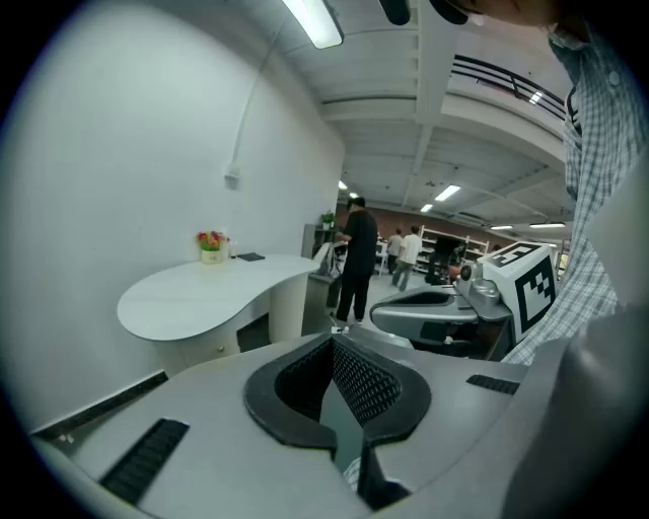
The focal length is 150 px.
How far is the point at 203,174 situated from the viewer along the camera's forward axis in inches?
26.61

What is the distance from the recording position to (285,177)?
1.305m

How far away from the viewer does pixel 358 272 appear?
5.906 ft

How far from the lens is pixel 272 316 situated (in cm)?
113.8

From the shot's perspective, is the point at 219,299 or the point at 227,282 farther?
the point at 227,282

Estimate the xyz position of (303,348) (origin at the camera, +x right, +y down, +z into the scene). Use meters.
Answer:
(-0.014, 0.054, 0.085)

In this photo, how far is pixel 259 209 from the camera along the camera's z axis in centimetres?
113.5

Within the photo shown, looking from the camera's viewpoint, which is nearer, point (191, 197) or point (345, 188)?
point (191, 197)

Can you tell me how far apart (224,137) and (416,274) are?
210.99 inches

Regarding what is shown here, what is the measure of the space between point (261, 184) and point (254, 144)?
1.028 feet

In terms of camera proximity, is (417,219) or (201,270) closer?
(201,270)

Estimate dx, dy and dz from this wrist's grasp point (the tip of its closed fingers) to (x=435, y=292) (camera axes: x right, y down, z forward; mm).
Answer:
(114, -16, 40)

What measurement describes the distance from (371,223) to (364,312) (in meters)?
1.247

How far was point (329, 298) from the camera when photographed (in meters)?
2.084

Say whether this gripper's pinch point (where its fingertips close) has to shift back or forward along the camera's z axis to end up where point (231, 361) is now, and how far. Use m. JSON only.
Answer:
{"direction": "back", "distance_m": 0.043}

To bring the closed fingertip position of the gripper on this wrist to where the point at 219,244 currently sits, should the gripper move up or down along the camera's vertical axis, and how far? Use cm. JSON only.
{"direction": "up", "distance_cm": 14.2}

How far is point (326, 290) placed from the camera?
70.89 inches

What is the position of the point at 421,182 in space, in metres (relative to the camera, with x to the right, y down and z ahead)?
(2.262, -1.839, 3.114)

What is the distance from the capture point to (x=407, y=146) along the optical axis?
1927mm

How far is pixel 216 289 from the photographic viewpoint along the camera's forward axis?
0.552 m

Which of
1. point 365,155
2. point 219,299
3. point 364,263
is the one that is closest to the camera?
point 219,299

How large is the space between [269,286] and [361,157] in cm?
313.9

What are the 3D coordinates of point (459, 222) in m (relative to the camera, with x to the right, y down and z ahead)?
(4.134, -1.156, 3.826)

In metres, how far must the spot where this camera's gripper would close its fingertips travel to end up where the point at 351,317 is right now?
2.203

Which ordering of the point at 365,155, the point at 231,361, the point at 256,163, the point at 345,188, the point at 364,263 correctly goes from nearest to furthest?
1. the point at 231,361
2. the point at 256,163
3. the point at 364,263
4. the point at 365,155
5. the point at 345,188

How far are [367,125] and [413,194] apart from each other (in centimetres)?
290.7

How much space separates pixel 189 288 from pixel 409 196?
4.916 meters
